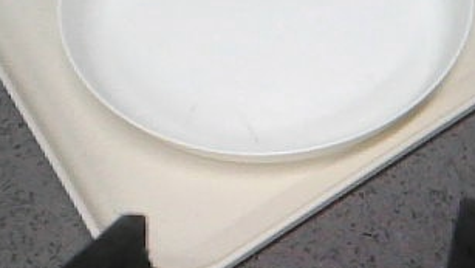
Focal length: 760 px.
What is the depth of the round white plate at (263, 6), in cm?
33.3
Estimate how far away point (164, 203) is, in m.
0.296
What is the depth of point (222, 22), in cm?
34.8
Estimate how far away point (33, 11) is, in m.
0.356
